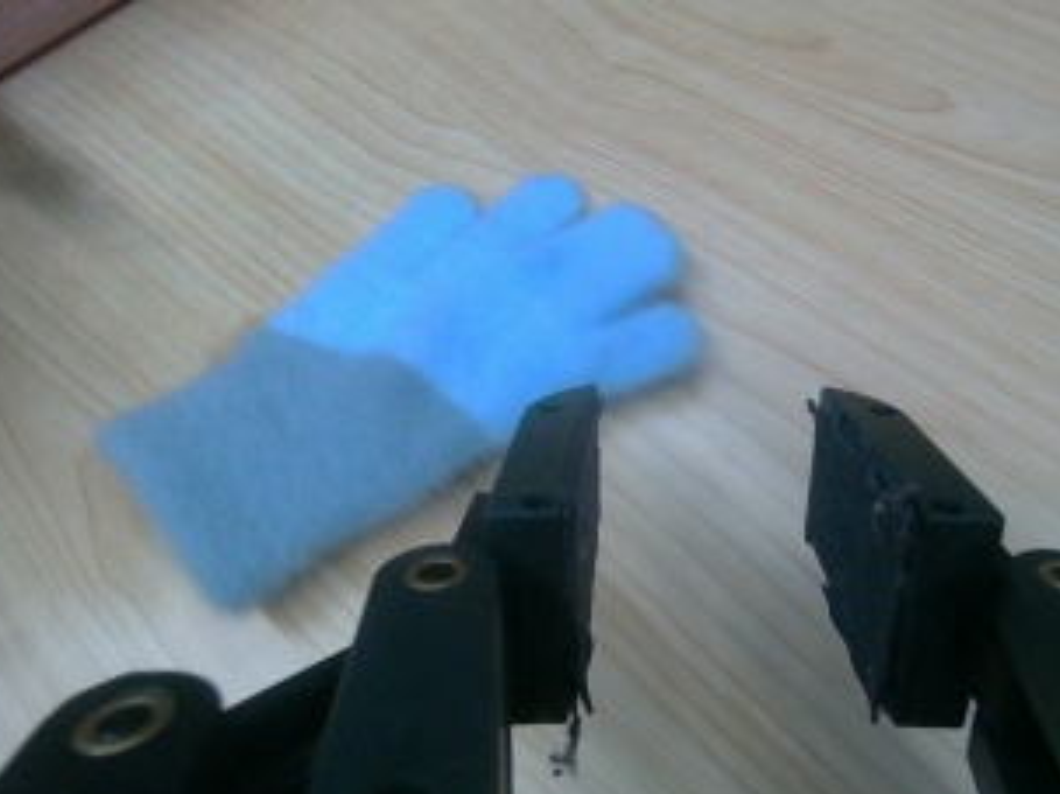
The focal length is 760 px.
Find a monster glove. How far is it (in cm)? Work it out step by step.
Location: (491, 306)
Opposite edges: (144, 503), (660, 223)
Span in pixels = √((660 − 144)² + (503 − 223)²) = 587 px
Physical span ≈ 12.7 cm
Depth = focal length × physical span ÷ span in pixels = 760 × 12.7 ÷ 587 = 16.4 cm
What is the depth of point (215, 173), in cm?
21.9
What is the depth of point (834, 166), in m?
0.206
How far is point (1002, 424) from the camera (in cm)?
16.8
